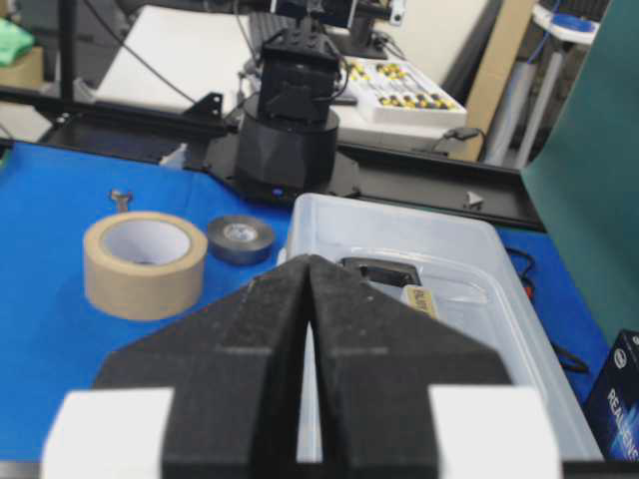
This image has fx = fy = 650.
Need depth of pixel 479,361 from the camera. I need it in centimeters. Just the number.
9
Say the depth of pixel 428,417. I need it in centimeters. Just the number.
8
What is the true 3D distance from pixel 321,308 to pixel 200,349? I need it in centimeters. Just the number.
3
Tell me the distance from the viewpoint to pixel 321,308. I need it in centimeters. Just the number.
11
